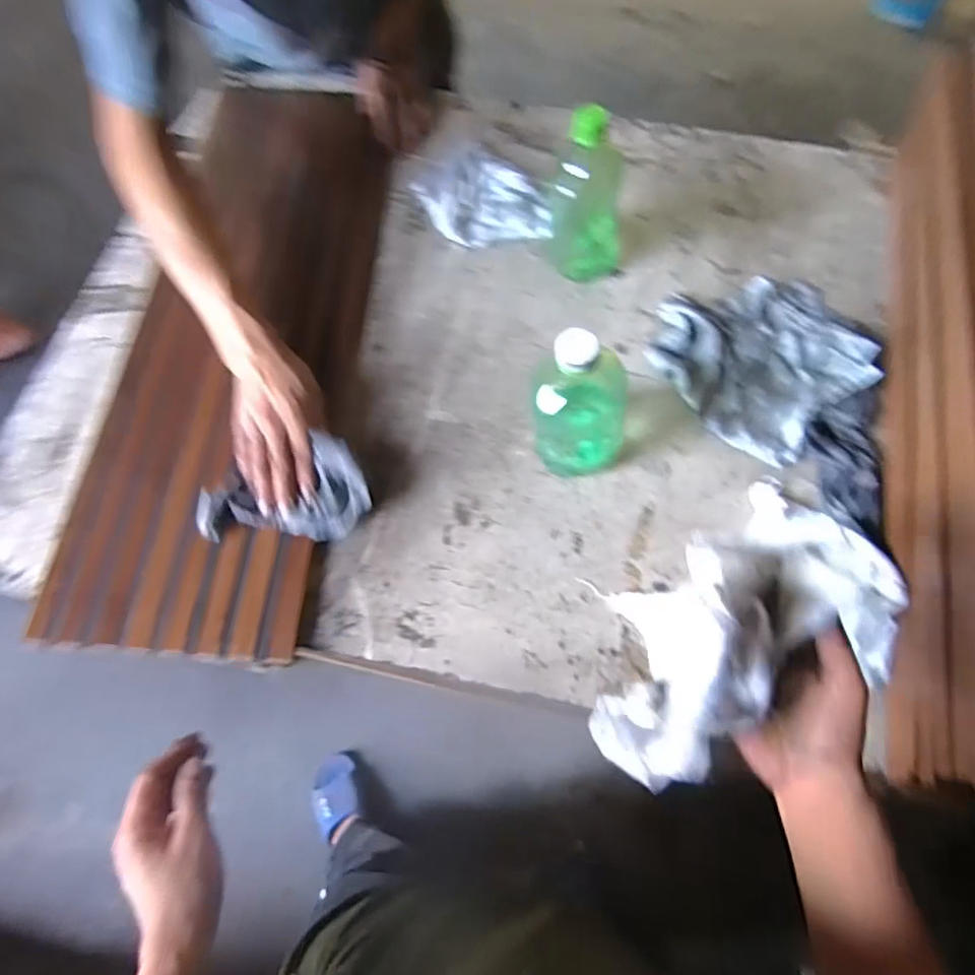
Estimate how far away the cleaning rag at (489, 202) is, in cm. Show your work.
Edge pixels: (412, 195), (547, 195)
Real size ≈ 17.5 cm
Size in the image = 547 - 412 = 135 px
Focal length ≈ 580 px
Distance = focal length · real size / size in the image = 580 · 17.5 / 135 = 75.2 cm
